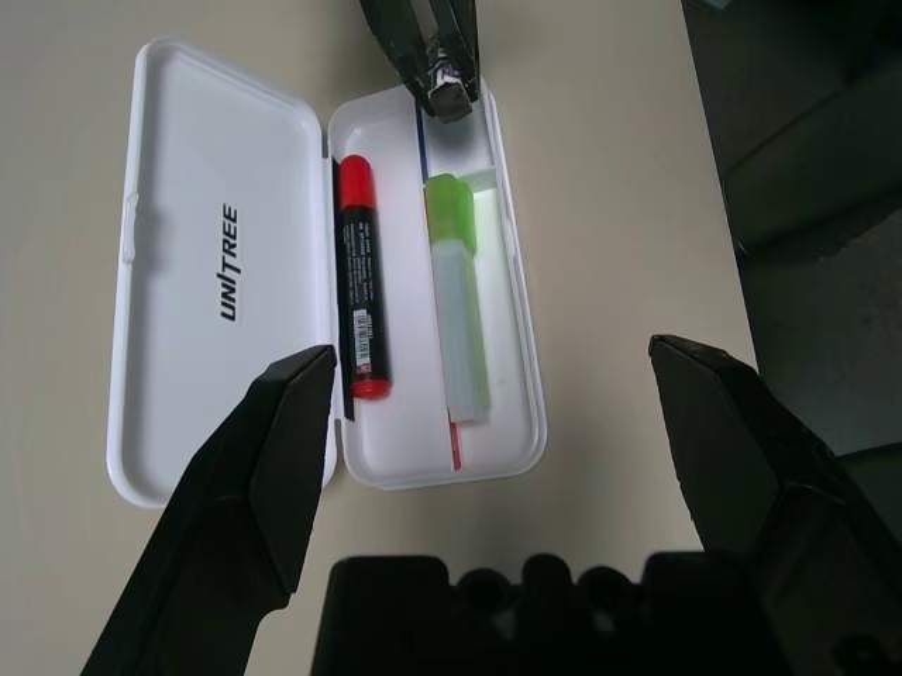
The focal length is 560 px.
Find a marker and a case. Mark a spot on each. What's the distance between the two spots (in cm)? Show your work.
Marker: pixel (371, 376), depth: about 24.4 cm
Case: pixel (227, 282), depth: about 23.3 cm
Difference in the image plane: about 7.2 cm
Depth difference = 24.4 - 23.3 = 1.1 cm
Distance = sqrt(difference in the image plane^2 + depth difference^2) = sqrt(7.2^2 + 1.1^2) = 7.3 cm
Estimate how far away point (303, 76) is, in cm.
32.0
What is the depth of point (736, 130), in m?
0.988
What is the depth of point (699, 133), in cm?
24.7
